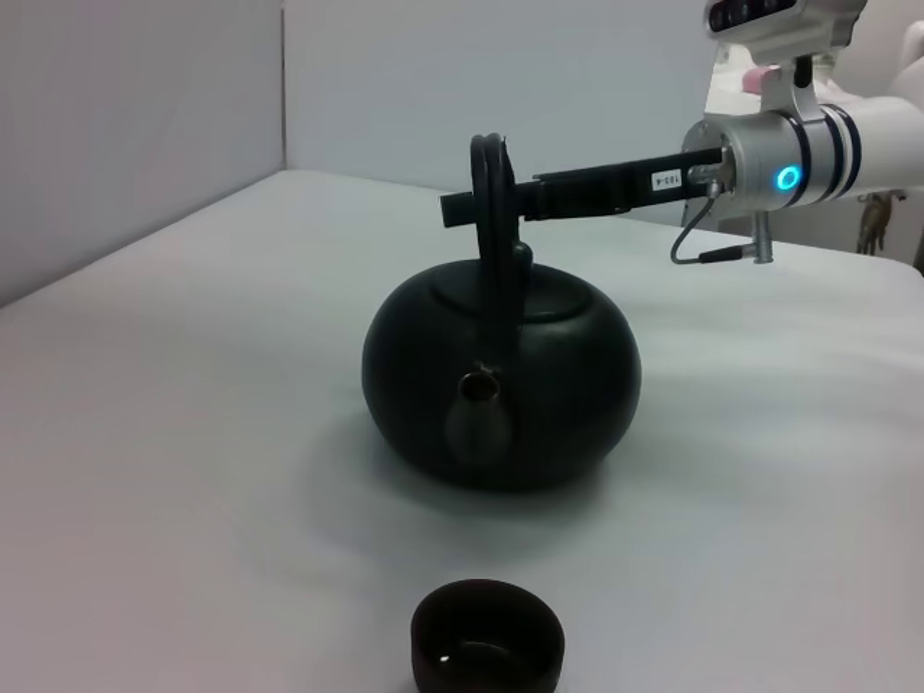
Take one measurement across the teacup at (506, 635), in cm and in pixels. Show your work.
Real size ~ 5.1 cm
Edges: (410, 635), (563, 635)
Size in pixels = 563 - 410 = 153 px
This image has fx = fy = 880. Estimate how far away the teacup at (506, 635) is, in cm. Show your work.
Distance from the camera = focal length * real size / size in pixels = 880 * 5.1 / 153 = 29.3 cm
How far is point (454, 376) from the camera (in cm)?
37.2
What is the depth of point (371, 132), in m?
0.861
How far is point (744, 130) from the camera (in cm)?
44.0
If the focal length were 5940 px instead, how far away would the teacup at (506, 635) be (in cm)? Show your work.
Distance from the camera = focal length * real size / size in pixels = 5940 * 5.1 / 153 = 198.0 cm
